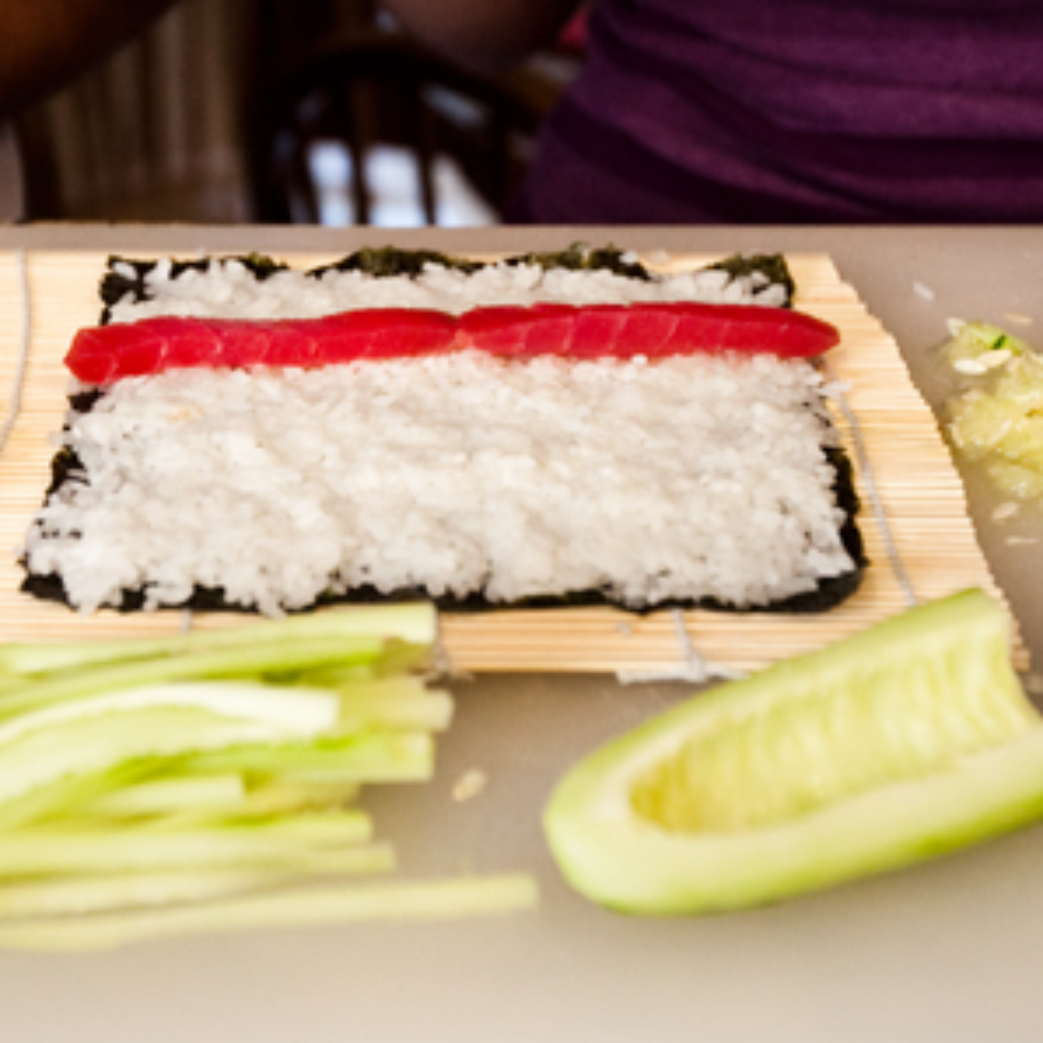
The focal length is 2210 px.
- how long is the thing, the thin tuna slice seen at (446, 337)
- 20.5 centimeters
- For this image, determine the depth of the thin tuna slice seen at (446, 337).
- 59.4 centimeters
